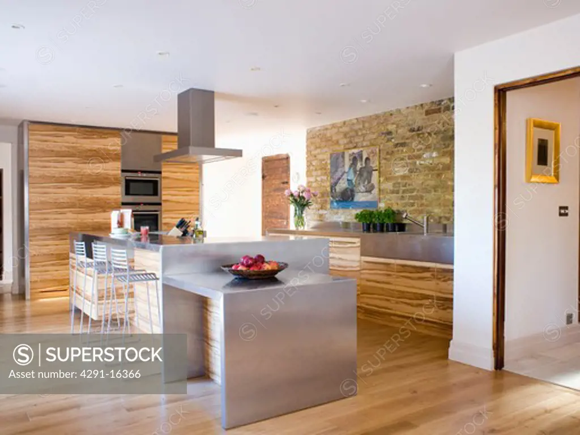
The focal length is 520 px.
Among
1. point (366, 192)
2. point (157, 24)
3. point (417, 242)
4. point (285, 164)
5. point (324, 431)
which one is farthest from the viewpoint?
point (285, 164)

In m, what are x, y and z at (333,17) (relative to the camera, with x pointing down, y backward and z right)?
(-1.35, -3.54, 0.29)

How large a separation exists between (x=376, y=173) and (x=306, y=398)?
4.19m

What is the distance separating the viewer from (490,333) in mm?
4172

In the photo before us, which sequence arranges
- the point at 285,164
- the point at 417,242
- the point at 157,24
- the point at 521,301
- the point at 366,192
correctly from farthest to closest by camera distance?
the point at 285,164
the point at 366,192
the point at 417,242
the point at 521,301
the point at 157,24

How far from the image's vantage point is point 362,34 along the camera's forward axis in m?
3.86

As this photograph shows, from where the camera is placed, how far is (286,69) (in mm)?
4812

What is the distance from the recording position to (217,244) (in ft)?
13.2

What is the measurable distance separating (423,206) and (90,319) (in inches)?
154

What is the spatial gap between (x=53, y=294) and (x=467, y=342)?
229 inches

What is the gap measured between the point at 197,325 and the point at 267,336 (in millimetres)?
1073

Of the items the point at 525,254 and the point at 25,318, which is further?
the point at 25,318

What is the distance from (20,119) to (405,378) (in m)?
6.44

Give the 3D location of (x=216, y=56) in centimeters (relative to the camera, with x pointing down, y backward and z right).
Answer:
(-135, -441, -62)

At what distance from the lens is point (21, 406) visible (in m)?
3.39

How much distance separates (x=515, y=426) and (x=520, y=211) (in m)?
1.92

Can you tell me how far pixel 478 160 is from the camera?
13.9 feet

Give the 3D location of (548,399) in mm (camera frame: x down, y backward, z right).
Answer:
(1214, -3504, 1729)

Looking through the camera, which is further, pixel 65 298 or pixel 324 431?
pixel 65 298

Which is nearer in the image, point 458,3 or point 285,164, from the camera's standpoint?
point 458,3

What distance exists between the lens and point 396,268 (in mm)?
5629

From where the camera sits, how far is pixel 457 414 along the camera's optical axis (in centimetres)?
322

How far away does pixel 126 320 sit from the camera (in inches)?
207
